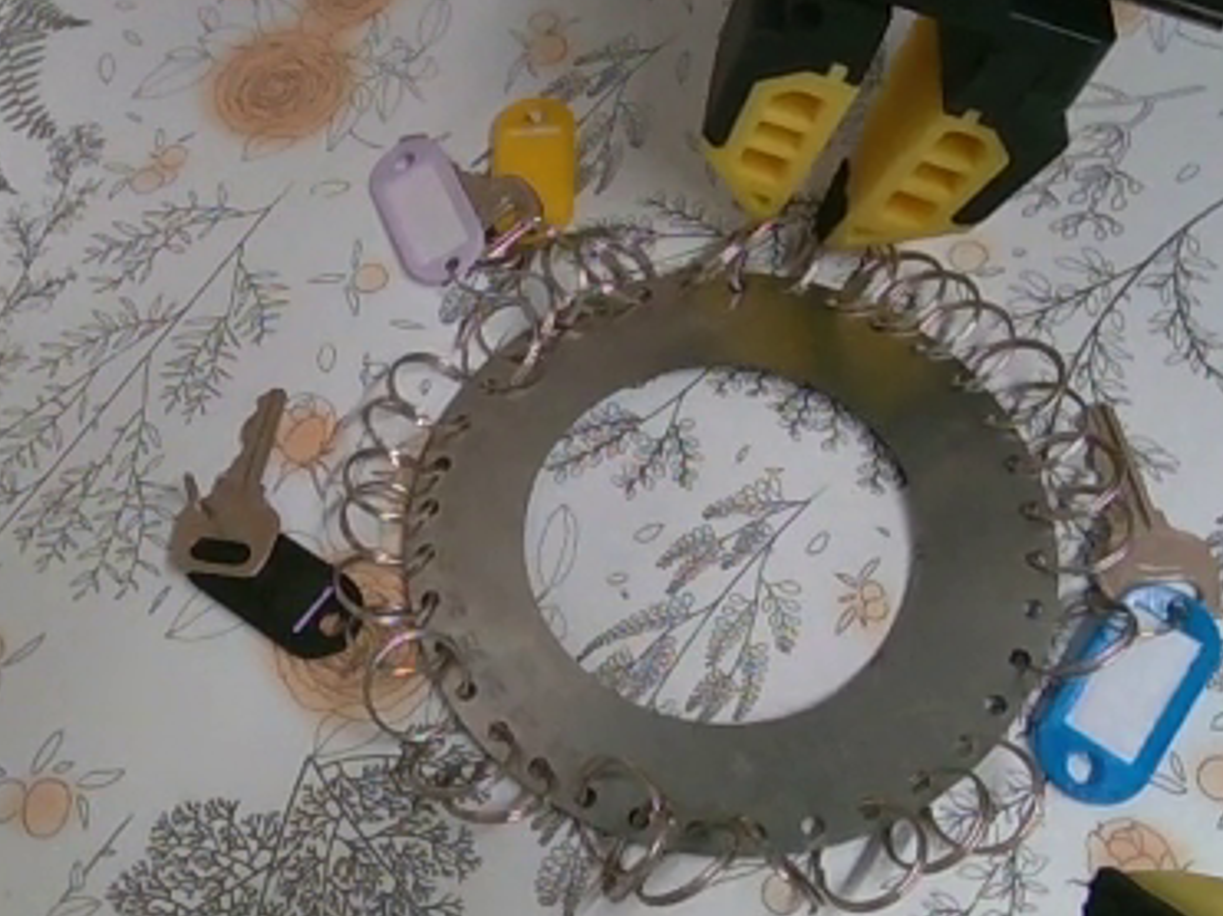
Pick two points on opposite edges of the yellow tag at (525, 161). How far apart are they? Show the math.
Actual size ≈ 2.2 cm
Endpoints: (492, 161), (575, 161)
Size in the image = 575 − 492 = 83 px
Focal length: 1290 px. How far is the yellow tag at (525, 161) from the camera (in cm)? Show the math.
Depth = focal length × actual size ÷ size in the image = 1290 × 2.2 ÷ 83 = 34.2 cm
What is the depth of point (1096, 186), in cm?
31.5
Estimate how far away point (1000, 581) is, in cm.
27.0
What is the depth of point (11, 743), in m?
0.290
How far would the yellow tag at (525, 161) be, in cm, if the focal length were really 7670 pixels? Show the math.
Depth = focal length × actual size ÷ size in the image = 7670 × 2.2 ÷ 83 = 203.3 cm
